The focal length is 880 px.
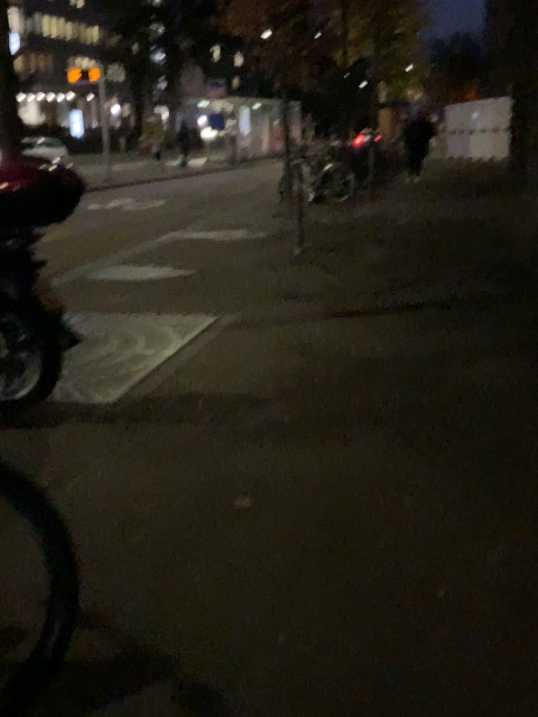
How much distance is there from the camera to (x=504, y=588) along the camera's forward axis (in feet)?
8.39

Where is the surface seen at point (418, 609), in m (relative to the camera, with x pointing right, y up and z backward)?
(0.41, -0.70, -2.47)

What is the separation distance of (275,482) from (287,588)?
80 centimetres

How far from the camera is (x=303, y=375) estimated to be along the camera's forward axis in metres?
4.74

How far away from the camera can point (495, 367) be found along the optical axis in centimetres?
478

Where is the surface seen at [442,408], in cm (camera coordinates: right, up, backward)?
(81, -24, -414)

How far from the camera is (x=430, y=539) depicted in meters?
2.86

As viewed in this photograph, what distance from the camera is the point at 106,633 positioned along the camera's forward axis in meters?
2.37

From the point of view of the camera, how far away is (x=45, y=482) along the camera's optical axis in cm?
346

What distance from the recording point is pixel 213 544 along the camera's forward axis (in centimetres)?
289

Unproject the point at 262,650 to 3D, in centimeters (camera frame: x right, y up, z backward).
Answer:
(-2, -76, -230)

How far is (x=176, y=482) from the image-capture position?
340cm

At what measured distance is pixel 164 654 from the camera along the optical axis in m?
2.29
